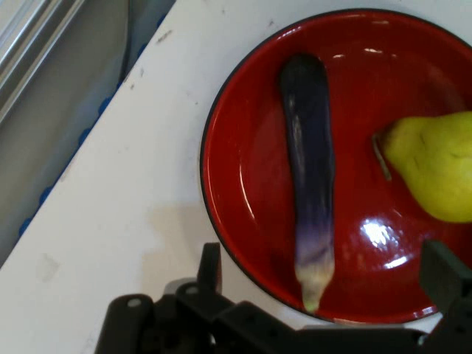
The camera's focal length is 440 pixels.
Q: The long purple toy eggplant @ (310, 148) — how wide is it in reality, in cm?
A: 3.1 cm
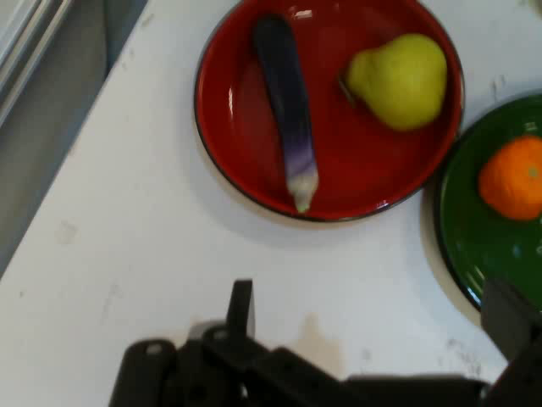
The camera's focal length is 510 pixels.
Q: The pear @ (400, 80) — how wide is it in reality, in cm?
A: 7.7 cm
